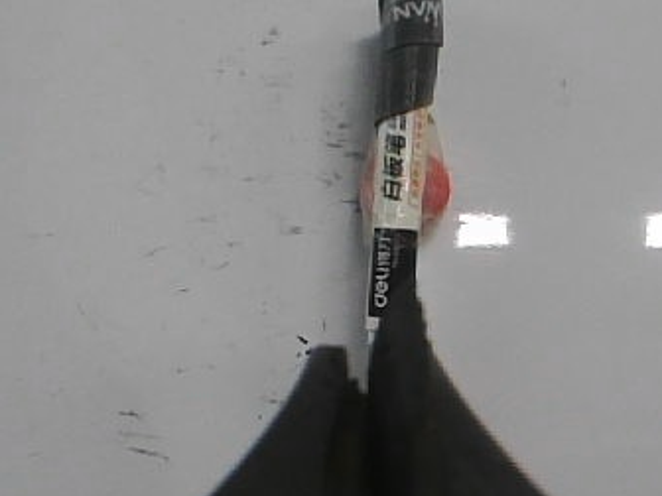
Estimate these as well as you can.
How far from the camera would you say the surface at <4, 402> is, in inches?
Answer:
13.0 inches
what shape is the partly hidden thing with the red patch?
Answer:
It looks roundish or oval.
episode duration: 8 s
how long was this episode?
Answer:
The episode was 8 s long.
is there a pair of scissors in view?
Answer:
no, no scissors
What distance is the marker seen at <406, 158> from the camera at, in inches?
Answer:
10.8 inches
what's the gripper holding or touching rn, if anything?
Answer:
a black and white marker
